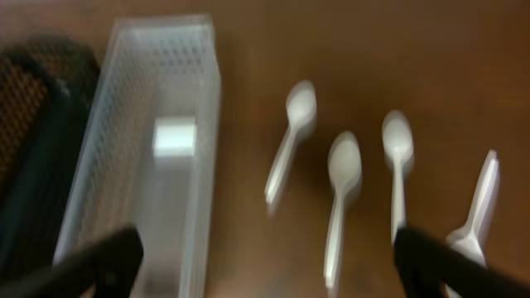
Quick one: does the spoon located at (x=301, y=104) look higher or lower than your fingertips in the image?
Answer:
Higher.
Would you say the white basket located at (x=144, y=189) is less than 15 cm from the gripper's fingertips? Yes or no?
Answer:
No.
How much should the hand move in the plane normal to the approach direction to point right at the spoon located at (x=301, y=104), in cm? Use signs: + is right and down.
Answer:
(5.1, 2.9)
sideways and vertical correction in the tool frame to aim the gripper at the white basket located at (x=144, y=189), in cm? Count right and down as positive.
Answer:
(-15.1, 11.8)
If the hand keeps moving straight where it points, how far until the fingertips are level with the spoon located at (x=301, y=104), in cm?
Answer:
29.0
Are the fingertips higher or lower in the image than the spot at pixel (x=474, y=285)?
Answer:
Higher.
